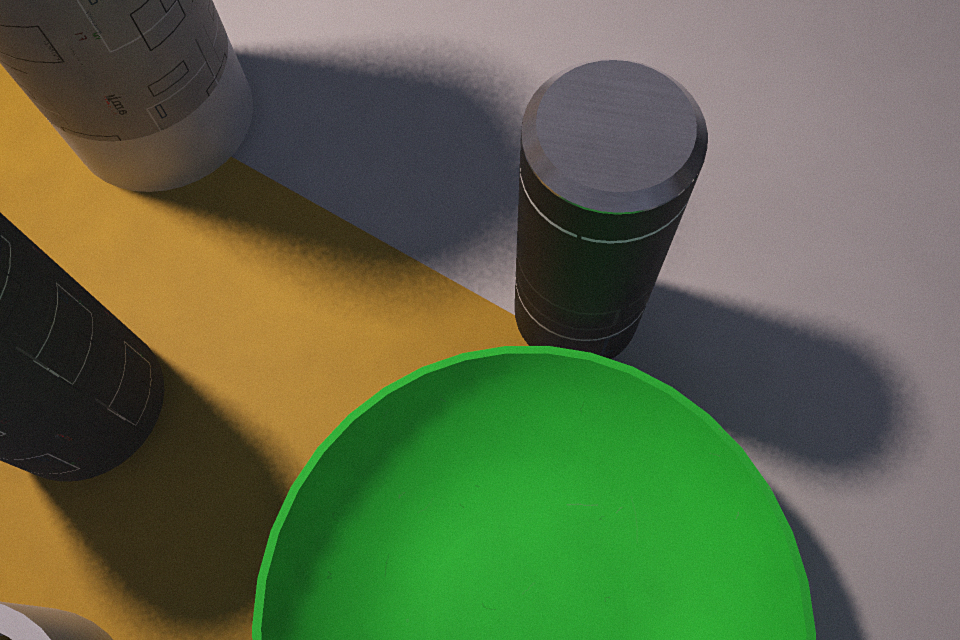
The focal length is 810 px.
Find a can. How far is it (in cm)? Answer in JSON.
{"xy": [600, 200], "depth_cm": 22.0}
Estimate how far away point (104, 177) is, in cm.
37.8
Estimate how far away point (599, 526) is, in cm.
31.1
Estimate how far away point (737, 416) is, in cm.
33.3
